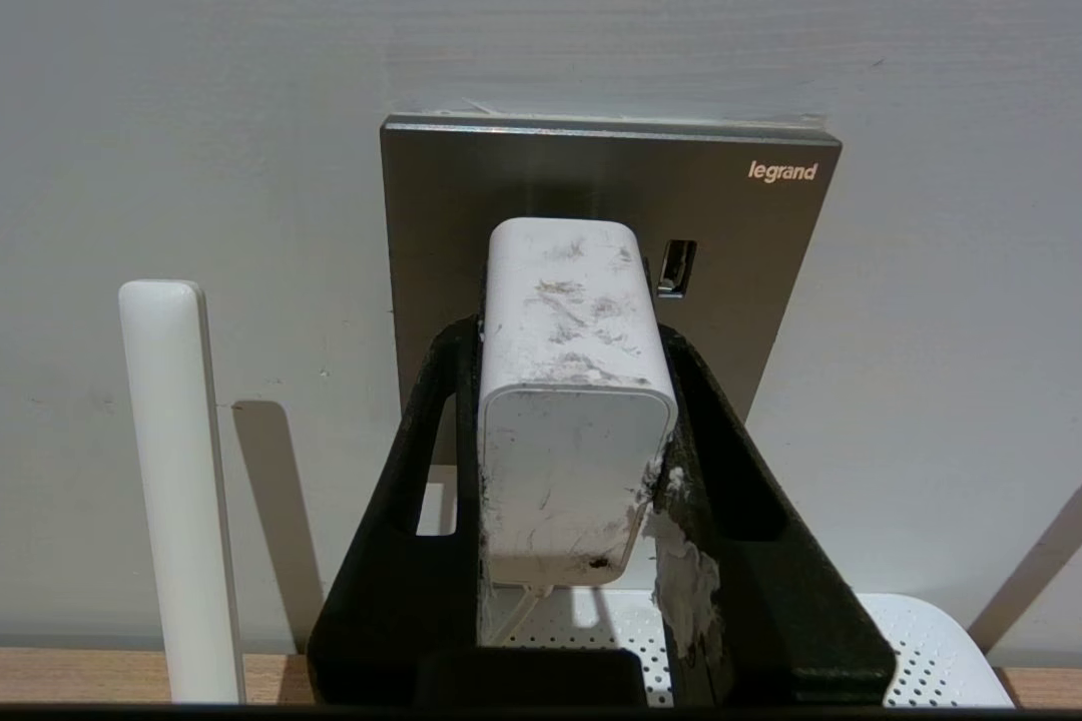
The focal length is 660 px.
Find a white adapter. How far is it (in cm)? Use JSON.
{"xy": [573, 420], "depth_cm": 10.0}
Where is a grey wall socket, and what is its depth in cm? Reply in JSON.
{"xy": [761, 259], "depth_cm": 13.9}
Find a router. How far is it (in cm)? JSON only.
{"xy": [924, 641], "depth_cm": 20.7}
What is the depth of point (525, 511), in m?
0.114
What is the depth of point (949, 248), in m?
0.146
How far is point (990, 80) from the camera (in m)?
0.126
